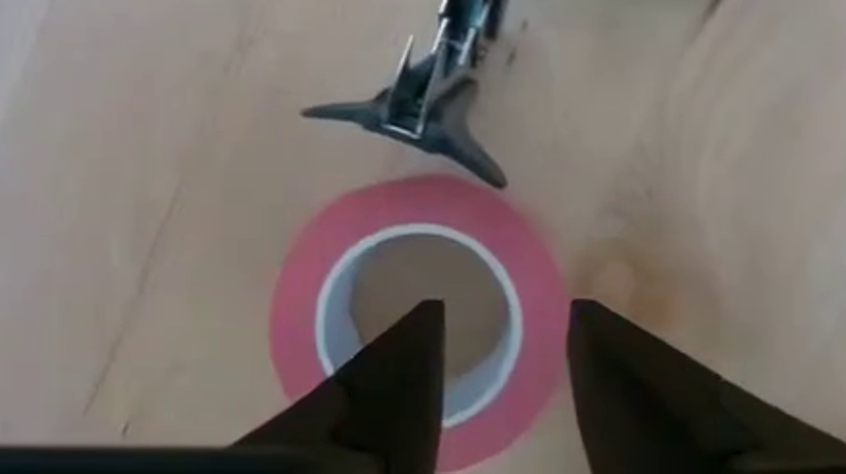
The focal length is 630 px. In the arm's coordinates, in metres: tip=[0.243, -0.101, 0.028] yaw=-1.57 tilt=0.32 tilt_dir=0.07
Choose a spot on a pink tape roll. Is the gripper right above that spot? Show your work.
Pink tape roll: pixel (538, 293)
Where the gripper would land: (499, 310)
Error right in the picture ≈ 0.008 m
Error up in the picture ≈ 0.003 m
Picture right, in the arm's axes = (cos(yaw), sin(yaw)) = (cos(-1.57), sin(-1.57)) = (0.001, -1.000)
Picture up, in the arm's axes = (-sin(yaw), cos(yaw)) = (1.000, 0.001)
Move = error right × picture right + error up × picture up = 0.008 × (0.001, -1.000) + 0.003 × (1.000, 0.001) = (0.003, -0.008) m
New position = tip + move = (0.243, -0.101) + (0.003, -0.008) = (0.246, -0.109) m
Length of the move = √(0.003² + (-0.008)²) = 0.009 m
Lined up (within 0.02 m)? 0.009 < 0.02, so yes
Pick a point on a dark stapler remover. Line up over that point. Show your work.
Dark stapler remover: pixel (442, 78)
Where the gripper would land: (499, 310)
Error right in the picture ≈ -0.010 m
Error up in the picture ≈ 0.043 m
Picture right, in the arm's axes = (cos(yaw), sin(yaw)) = (cos(-1.57), sin(-1.57)) = (0.001, -1.000)
Picture up, in the arm's axes = (-sin(yaw), cos(yaw)) = (1.000, 0.001)
Move = error right × picture right + error up × picture up = -0.010 × (0.001, -1.000) + 0.043 × (1.000, 0.001) = (0.043, 0.010) m
New position = tip + move = (0.243, -0.101) + (0.043, 0.010) = (0.286, -0.091) m
Length of the move = √(0.043² + 0.010²) = 0.044 m
Lined up already (within 0.02 m)? 0.044 ≥ 0.02, so no
